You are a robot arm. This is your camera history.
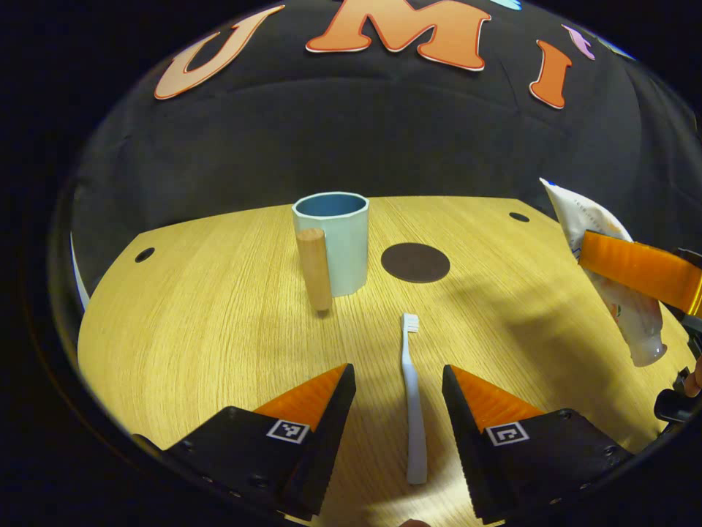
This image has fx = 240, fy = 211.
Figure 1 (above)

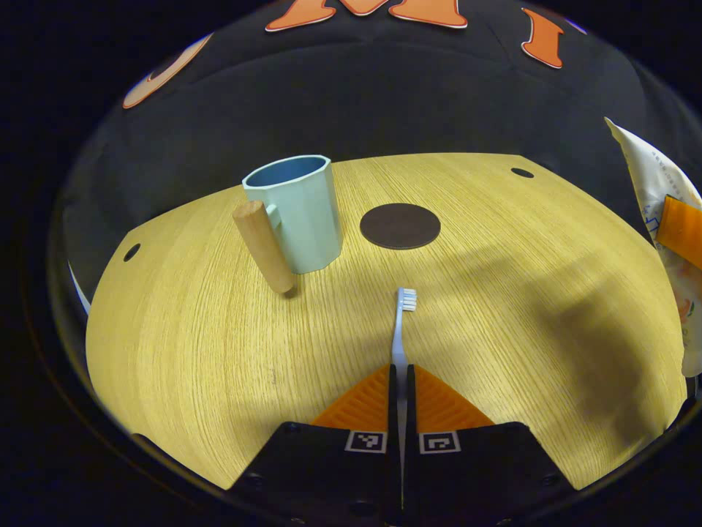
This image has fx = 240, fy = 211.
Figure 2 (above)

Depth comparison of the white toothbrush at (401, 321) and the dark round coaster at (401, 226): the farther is the dark round coaster.
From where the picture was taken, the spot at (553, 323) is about 0.115 m away.
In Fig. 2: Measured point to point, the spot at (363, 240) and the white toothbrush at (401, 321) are 0.092 m apart.
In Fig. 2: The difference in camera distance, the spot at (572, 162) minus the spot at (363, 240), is 0.076 m.
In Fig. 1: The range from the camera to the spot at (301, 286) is 0.219 m.
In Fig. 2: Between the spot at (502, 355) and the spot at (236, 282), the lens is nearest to the spot at (502, 355).
